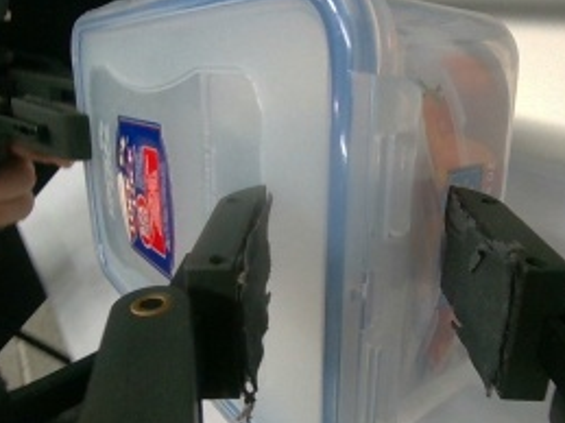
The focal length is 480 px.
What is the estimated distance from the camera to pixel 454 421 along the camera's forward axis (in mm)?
178

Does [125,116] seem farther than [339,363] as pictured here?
Yes

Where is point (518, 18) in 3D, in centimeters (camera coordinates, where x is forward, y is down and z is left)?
(25.3, -10.7, -13.1)

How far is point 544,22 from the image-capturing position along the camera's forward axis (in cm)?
24.0

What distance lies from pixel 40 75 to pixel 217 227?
0.784 ft

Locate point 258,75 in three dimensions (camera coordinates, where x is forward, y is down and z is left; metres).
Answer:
(0.096, -0.027, 0.005)

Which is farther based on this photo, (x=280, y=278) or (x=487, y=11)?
(x=487, y=11)

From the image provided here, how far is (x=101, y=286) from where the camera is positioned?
1.238 feet

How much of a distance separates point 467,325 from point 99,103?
0.184 m

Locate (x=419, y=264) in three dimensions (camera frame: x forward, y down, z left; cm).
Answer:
(9.6, 1.1, -2.8)

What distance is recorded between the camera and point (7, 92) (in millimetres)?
271

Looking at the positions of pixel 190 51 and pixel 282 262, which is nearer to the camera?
pixel 282 262

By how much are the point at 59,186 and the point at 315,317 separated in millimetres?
518

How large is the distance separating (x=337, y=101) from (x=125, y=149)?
0.141 m

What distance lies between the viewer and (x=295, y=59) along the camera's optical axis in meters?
0.085

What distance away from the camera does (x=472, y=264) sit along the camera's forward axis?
0.273 ft

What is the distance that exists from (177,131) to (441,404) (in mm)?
143

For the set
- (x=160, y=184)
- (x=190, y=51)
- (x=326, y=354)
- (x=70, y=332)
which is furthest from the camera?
(x=70, y=332)

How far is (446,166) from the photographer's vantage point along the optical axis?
0.328 ft

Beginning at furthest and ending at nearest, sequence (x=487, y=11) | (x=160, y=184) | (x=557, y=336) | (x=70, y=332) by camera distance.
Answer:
(x=70, y=332)
(x=487, y=11)
(x=160, y=184)
(x=557, y=336)

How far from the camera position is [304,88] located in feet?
0.277

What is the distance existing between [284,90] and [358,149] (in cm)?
2.1

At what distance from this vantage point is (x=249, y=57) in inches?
3.80
